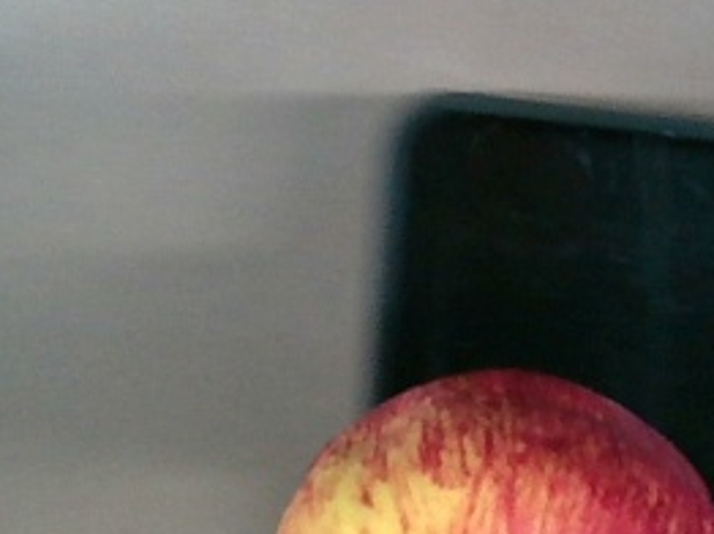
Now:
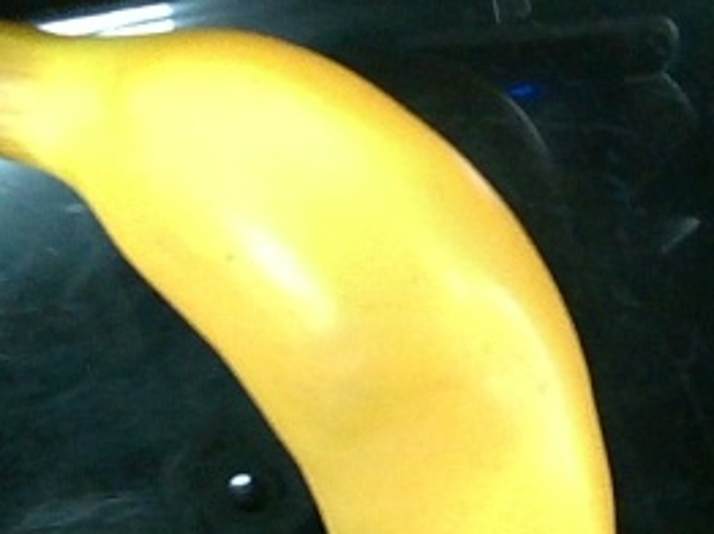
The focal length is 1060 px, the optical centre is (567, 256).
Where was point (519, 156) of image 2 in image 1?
out of view
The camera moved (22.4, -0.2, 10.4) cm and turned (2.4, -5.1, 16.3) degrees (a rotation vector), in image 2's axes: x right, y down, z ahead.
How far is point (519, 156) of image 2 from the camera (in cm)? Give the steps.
Same point in image 1: out of view, so can't triangulate
Estimated depth: about 22.0 cm
